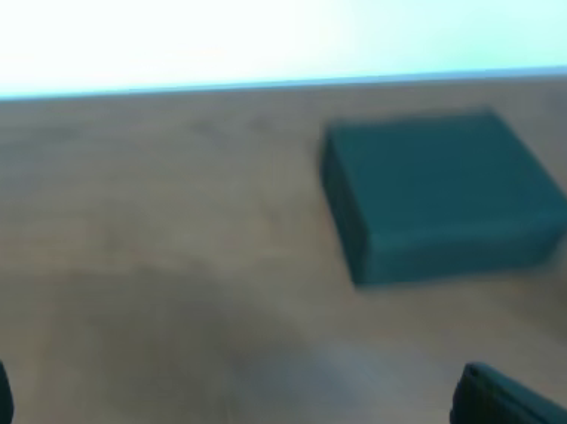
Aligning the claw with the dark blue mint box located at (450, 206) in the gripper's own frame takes 21.4 centimetres to the right and 12.3 centimetres down.
